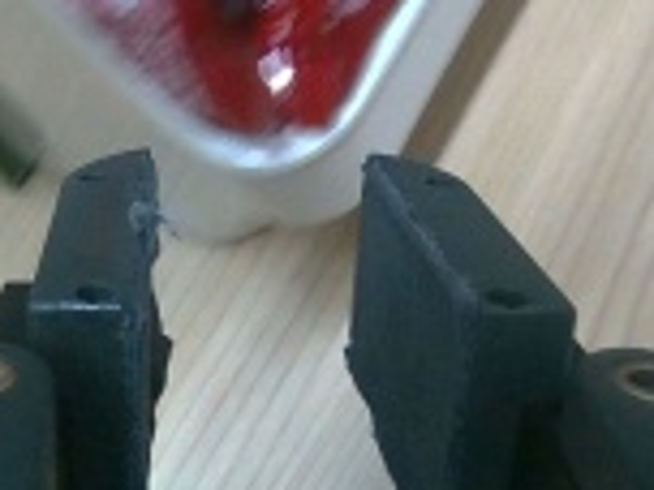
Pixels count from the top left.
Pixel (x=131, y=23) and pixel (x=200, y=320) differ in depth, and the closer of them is pixel (x=131, y=23).
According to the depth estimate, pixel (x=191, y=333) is 19.0 cm from the camera.
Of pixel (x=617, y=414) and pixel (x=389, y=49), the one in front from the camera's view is pixel (x=617, y=414).
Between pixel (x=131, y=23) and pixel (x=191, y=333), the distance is 8.5 cm.
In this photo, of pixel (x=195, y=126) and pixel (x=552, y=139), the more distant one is pixel (x=552, y=139).
